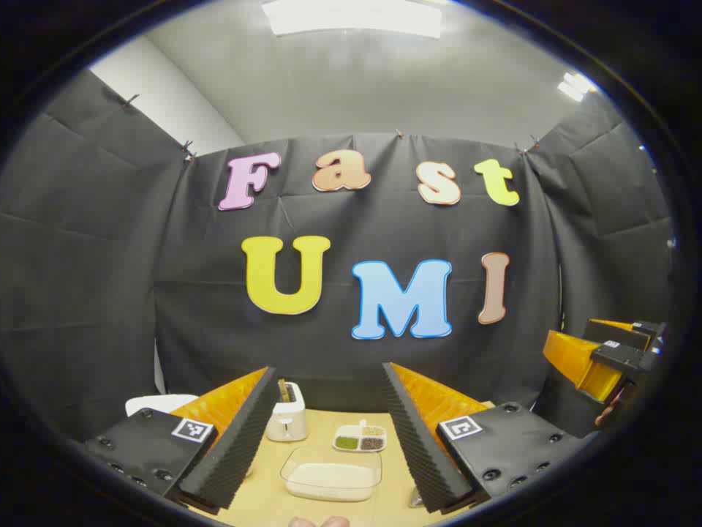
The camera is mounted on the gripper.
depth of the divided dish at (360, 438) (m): 0.584
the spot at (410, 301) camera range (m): 0.836
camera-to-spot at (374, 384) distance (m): 0.803
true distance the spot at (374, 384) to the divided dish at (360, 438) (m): 0.262
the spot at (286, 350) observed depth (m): 0.815
